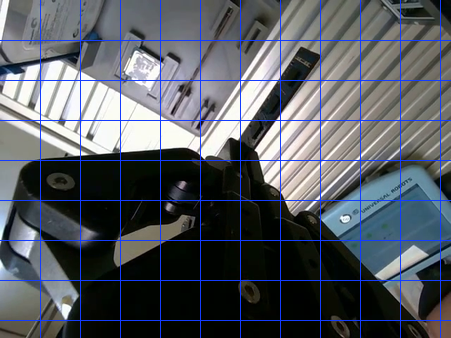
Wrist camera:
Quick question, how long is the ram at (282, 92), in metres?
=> It's 0.056 metres long.
